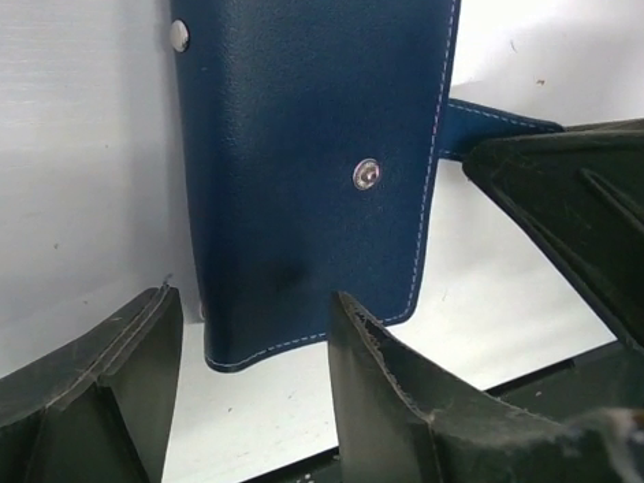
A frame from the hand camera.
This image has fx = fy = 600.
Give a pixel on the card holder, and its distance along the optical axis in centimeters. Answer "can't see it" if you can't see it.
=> x=305, y=147, 14.8 cm
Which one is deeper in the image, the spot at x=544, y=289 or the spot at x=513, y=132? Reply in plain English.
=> The spot at x=544, y=289, it's more distant.
